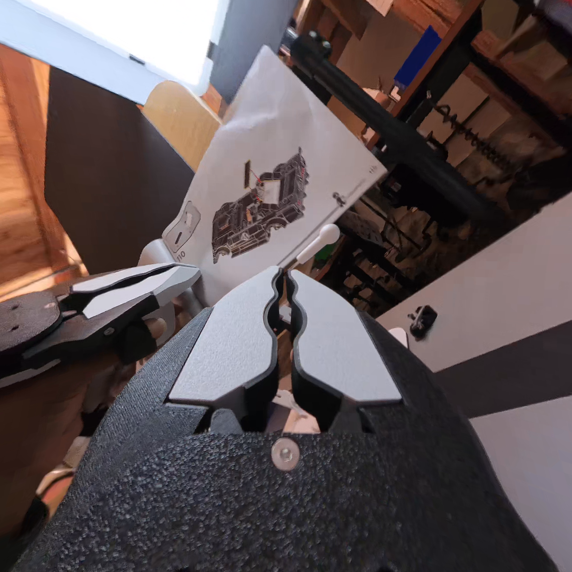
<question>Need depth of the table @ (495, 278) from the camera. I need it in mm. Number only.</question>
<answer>226</answer>
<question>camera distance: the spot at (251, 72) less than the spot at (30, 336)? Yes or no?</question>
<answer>no</answer>
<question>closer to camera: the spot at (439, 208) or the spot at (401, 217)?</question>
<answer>spot at (439, 208)</answer>
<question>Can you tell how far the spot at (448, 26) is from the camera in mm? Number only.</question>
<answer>1544</answer>
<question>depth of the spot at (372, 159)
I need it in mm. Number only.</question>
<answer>136</answer>
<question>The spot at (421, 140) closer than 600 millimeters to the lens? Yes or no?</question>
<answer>yes</answer>
